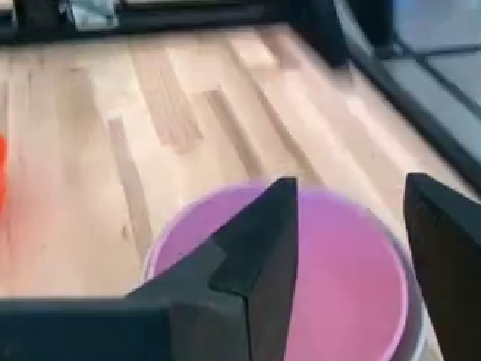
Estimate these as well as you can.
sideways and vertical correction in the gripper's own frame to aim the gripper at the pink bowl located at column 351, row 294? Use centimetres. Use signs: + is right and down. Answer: [1.5, 15.3]
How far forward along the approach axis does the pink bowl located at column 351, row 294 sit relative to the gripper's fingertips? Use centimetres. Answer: 14.5
